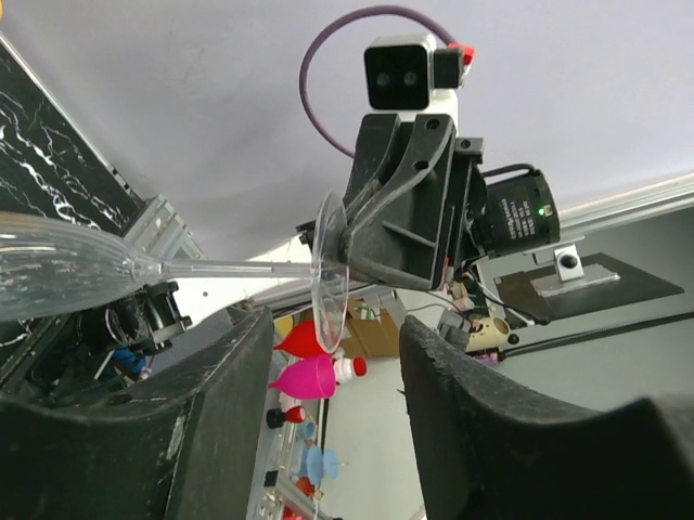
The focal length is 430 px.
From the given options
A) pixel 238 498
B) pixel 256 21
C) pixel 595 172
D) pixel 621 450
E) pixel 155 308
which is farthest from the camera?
pixel 595 172

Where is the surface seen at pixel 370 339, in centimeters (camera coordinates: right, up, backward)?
(20.7, -50.7, -282.6)

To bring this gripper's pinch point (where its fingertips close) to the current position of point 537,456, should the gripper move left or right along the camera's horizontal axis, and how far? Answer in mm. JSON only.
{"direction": "right", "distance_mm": 24}

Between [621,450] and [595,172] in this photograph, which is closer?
[621,450]

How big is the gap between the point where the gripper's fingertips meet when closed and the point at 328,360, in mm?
713

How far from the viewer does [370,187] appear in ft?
0.71

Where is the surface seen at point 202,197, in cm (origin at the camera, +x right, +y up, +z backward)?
(-24.5, 11.8, -76.1)

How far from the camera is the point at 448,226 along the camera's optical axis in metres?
0.24

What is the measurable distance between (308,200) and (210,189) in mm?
174

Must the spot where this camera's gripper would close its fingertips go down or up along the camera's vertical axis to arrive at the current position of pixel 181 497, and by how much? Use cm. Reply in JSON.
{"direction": "down", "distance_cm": 1.8}

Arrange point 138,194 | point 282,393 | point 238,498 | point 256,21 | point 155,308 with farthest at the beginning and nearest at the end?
point 282,393 > point 138,194 > point 256,21 > point 155,308 > point 238,498

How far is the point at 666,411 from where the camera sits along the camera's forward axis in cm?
3.3

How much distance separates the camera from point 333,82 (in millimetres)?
602

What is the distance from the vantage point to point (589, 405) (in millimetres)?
2415

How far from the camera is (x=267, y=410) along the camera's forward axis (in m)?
0.88

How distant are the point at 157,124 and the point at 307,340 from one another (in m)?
0.48

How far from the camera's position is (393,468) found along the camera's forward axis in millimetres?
2565

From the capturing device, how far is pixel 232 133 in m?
0.67

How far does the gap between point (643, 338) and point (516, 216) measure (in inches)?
113.39

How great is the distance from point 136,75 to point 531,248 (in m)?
0.60

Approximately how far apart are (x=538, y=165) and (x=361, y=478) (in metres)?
2.45

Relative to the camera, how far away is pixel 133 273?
0.17 meters

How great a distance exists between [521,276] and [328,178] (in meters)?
0.42

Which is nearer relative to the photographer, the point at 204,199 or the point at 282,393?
the point at 204,199

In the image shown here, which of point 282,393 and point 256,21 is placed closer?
point 256,21

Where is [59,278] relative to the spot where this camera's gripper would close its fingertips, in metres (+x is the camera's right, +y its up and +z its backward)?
(-0.103, 0.013, -0.008)

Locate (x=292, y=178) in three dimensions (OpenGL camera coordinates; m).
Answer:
(-0.079, 0.143, -0.718)
